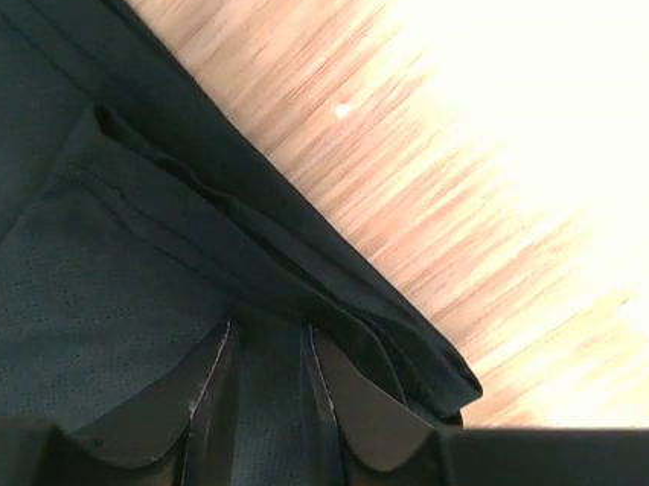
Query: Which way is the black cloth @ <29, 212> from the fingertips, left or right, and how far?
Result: Left 5.7 cm.
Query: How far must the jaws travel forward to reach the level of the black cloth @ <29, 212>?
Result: 2.0 cm.
